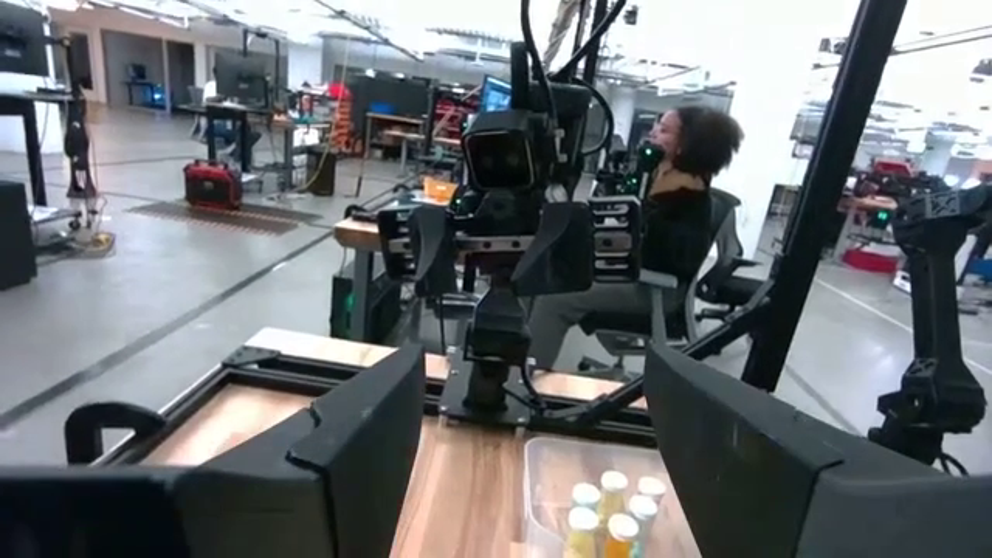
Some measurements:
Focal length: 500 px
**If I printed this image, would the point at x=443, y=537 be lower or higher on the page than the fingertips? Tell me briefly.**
In the image, the point at x=443, y=537 appears lower than the fingertips.

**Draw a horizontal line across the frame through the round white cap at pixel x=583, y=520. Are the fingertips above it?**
Yes.

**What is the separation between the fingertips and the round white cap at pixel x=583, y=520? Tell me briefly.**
Around 408mm to the round white cap at pixel x=583, y=520.

